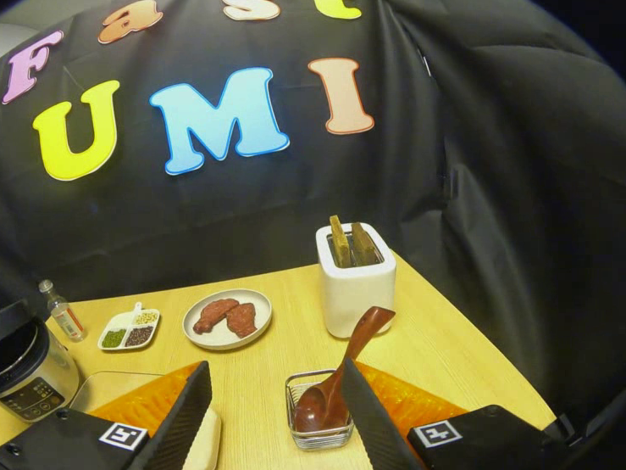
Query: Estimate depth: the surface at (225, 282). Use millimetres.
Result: approx. 714 millimetres
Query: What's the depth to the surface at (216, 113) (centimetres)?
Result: approx. 65.2 centimetres
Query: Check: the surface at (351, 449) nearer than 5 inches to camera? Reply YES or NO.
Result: NO
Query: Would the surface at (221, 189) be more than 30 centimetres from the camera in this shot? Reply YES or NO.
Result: YES
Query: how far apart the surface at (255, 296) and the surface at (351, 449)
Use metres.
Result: approx. 0.437 metres
